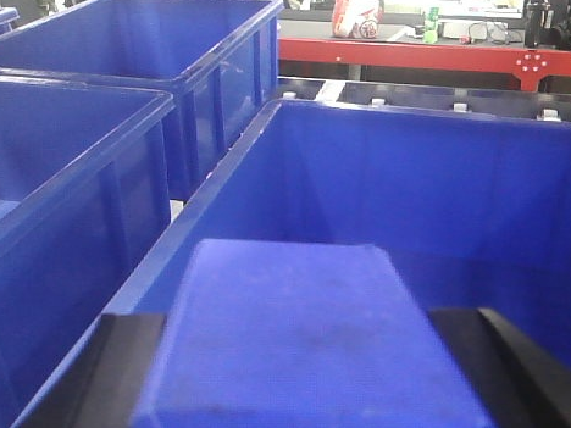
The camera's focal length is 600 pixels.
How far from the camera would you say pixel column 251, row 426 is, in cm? About 6.7 cm.
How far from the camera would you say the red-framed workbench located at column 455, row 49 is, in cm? About 177.7 cm.
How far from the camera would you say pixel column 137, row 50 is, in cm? About 108.9 cm.
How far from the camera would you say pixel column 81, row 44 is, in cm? About 101.7 cm.
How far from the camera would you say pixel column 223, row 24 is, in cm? About 102.9 cm.
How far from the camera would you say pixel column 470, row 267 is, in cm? About 65.2 cm.
